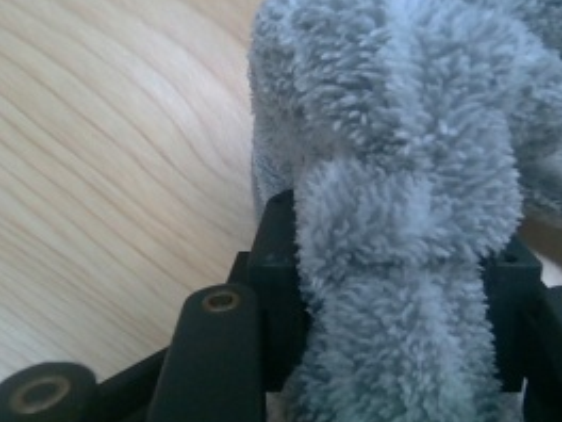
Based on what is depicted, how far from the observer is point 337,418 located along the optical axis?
0.227ft

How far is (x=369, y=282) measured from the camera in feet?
0.225

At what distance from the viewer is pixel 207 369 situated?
5.8 centimetres

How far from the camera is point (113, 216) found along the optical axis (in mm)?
140

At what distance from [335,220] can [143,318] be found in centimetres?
8.1

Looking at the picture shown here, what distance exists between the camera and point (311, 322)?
0.243 ft

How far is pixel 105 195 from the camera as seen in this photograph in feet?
0.467

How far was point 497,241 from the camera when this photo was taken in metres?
0.067

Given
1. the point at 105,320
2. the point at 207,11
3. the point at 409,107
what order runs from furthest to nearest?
the point at 207,11
the point at 105,320
the point at 409,107

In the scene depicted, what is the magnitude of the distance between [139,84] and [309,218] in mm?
100

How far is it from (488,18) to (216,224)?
92 millimetres

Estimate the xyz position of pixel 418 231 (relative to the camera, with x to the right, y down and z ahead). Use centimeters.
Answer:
(2.0, 0.3, 6.6)

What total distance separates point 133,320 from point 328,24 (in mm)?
97

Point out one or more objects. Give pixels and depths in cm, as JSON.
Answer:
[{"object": "grey towel", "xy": [424, 124], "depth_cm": 6.6}]

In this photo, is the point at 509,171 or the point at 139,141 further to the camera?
the point at 139,141

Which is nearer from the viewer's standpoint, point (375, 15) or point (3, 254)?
point (375, 15)

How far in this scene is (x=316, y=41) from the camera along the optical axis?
0.072 metres

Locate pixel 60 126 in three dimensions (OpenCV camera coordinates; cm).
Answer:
(-6.7, -2.6, 14.9)
